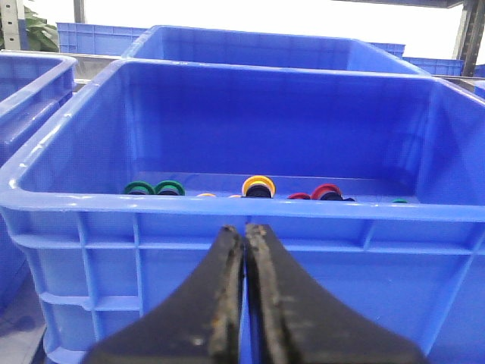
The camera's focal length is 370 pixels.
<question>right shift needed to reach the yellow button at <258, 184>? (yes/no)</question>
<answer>Yes.</answer>
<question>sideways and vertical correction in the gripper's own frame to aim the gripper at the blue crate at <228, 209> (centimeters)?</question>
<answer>Left 0.6 cm, down 2.1 cm.</answer>
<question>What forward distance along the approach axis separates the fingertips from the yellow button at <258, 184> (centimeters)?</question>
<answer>29.7 cm.</answer>
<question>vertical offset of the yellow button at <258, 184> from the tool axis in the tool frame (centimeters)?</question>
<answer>Down 9.8 cm.</answer>
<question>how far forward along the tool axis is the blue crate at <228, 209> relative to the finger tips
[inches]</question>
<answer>3.3 in.</answer>
